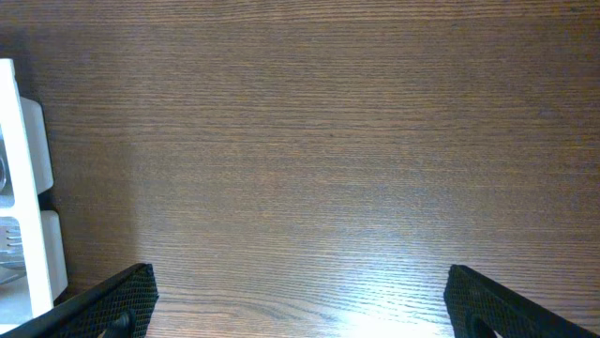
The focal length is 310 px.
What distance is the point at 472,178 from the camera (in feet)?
0.87

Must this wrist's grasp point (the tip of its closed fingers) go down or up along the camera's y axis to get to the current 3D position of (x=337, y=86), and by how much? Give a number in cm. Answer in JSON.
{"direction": "up", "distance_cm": 10.5}

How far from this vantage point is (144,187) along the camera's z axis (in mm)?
285

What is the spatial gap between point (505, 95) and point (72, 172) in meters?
0.40

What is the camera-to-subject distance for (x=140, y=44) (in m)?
0.27

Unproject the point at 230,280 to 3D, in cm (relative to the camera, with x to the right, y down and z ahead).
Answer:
(-6.5, 10.8, 29.2)

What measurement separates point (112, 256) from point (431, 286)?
307 millimetres

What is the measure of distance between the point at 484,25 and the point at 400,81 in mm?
80

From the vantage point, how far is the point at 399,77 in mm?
258

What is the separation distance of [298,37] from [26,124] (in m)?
0.24

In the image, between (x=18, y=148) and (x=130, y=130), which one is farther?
(x=130, y=130)

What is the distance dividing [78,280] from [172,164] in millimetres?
157

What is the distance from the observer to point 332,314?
0.952 feet

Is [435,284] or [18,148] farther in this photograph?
[435,284]

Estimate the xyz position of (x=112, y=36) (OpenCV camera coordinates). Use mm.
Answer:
(-164, -117, 268)

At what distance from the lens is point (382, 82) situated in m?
0.26

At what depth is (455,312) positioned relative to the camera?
8.9 cm

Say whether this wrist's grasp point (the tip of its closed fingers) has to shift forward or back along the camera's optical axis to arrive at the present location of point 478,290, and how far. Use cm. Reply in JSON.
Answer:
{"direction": "back", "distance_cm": 1.7}

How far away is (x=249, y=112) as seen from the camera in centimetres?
27.0

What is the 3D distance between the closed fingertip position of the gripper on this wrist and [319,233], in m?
0.19

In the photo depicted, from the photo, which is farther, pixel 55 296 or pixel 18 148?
pixel 55 296

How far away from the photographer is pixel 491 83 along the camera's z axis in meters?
0.26

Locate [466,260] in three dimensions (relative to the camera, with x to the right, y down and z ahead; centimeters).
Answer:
(15.4, 8.5, 27.6)

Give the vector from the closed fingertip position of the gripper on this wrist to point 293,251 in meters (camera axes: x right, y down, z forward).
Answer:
(-0.003, 0.043, 0.189)

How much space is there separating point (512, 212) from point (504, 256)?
0.04 m
